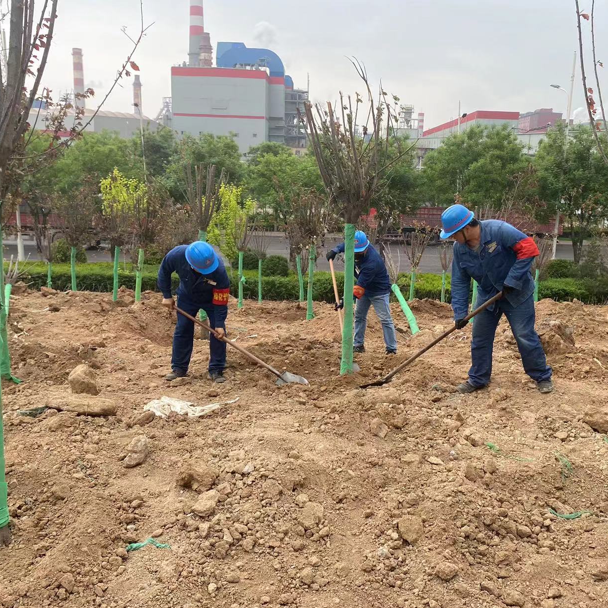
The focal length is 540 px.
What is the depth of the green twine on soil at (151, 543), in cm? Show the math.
Edges: (125, 549), (170, 545)
Physical size ≈ 24.4 cm
Apparent size = √((170 - 125)² + (549 - 545)²) = 45 px
Depth = focal length · physical size / apparent size = 540 · 24.4 / 45 = 292.8 cm
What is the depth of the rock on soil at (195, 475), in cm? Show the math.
Edges: (180, 468), (214, 482)
Physical size ≈ 23.0 cm
Apparent size = √((214 - 180)² + (482 - 468)²) = 37 px
Depth = focal length · physical size / apparent size = 540 · 23.0 / 37 = 335.7 cm
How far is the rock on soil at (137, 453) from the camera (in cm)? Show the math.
Edges: (142, 435), (131, 467)
Physical size ≈ 23.5 cm
Apparent size = √((142 - 131)² + (467 - 435)²) = 34 px
Depth = focal length · physical size / apparent size = 540 · 23.5 / 34 = 373.2 cm
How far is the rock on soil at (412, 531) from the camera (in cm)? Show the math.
Edges: (412, 515), (412, 544)
Physical size ≈ 16.0 cm
Apparent size = 544 - 515 = 29 px
Depth = focal length · physical size / apparent size = 540 · 16.0 / 29 = 297.9 cm
